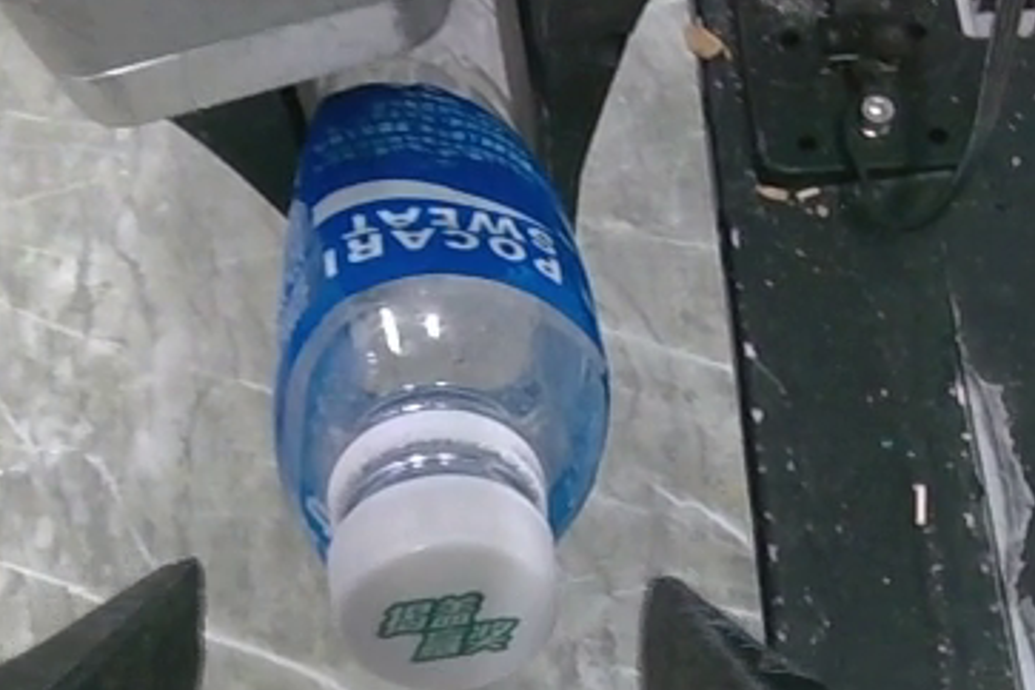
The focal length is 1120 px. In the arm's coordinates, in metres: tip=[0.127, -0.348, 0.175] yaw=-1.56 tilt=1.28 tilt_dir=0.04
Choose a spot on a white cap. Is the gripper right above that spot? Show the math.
White cap: pixel (443, 568)
Spot straight below the gripper: (422, 601)
Gap right in the image ≈ 0.005 m
Gap up in the image ≈ 0.000 m
Image right, in the arm's axes = (cos(yaw), sin(yaw)) = (cos(-1.56), sin(-1.56)) = (0.011, -1.000)
Image up, in the arm's axes = (-sin(yaw), cos(yaw)) = (1.000, 0.011)
Move = gap right × image right + gap up × image up = 0.005 × (0.011, -1.000) + 0.000 × (1.000, 0.011) = (0.000, -0.005) m
New position = tip + move = (0.127, -0.348) + (0.000, -0.005) = (0.127, -0.353) m
Distance to move = √(0.000² + (-0.005)²) = 0.005 m
Lined up (within 0.02 m)? 0.005 < 0.02, so yes
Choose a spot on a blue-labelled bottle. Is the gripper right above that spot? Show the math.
Blue-labelled bottle: pixel (443, 392)
Spot straight below the gripper: (422, 601)
Gap right in the image ≈ 0.003 m
Gap up in the image ≈ 0.027 m
Image right, in the arm's axes = (cos(yaw), sin(yaw)) = (cos(-1.56), sin(-1.56)) = (0.011, -1.000)
Image up, in the arm's axes = (-sin(yaw), cos(yaw)) = (1.000, 0.011)
Move = gap right × image right + gap up × image up = 0.003 × (0.011, -1.000) + 0.027 × (1.000, 0.011) = (0.027, -0.003) m
New position = tip + move = (0.127, -0.348) + (0.027, -0.003) = (0.154, -0.351) m
Distance to move = √(0.027² + (-0.003)²) = 0.027 m
Lined up (within 0.02 m)? 0.027 ≥ 0.02, so no
